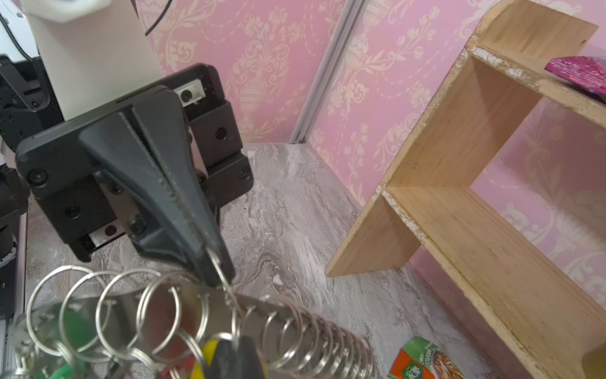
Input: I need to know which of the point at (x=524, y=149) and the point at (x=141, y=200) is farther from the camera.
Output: The point at (x=524, y=149)
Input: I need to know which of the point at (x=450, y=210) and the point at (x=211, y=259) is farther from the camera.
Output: The point at (x=450, y=210)
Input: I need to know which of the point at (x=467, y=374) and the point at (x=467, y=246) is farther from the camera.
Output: The point at (x=467, y=374)
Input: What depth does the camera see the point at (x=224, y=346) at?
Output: ~8.8 cm
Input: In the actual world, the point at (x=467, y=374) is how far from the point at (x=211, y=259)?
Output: ~68.2 cm
